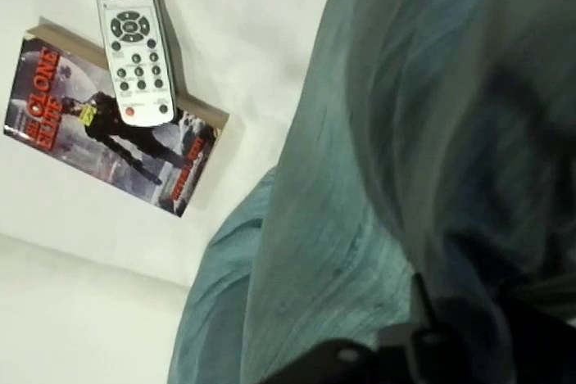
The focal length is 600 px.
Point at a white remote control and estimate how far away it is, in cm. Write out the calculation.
Pixel: (148, 103)
Edge pixels: (105, 44), (165, 35)
Span in pixels = sqrt((165 - 105)**2 + (44 - 35)**2) = 61 px
True span ~ 4.8 cm
Depth = focal length * true span / span in pixels = 600 * 4.8 / 61 = 47.2 cm
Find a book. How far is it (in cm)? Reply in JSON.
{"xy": [148, 160], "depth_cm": 54.6}
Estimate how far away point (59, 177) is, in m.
0.60
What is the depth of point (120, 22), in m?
0.48
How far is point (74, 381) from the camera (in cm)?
76.6
